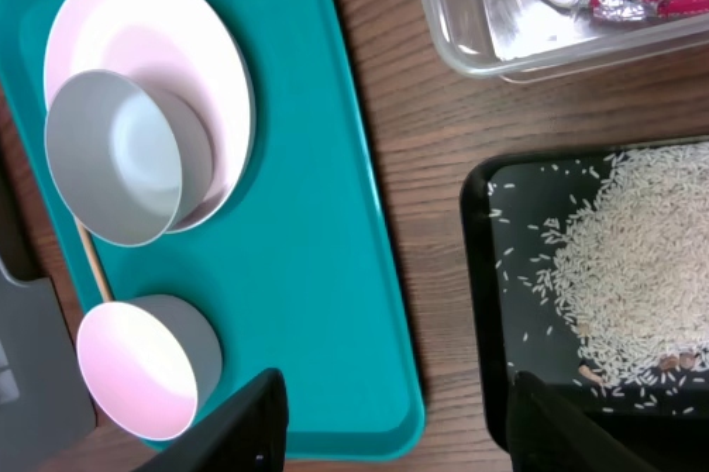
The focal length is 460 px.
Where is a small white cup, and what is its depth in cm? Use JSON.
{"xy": [127, 147], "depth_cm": 35.8}
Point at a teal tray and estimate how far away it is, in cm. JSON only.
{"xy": [284, 266], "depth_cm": 34.7}
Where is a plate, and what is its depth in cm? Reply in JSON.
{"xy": [137, 27], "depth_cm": 33.1}
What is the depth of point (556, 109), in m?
0.265
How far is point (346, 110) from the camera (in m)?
0.302
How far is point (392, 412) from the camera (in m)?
0.348
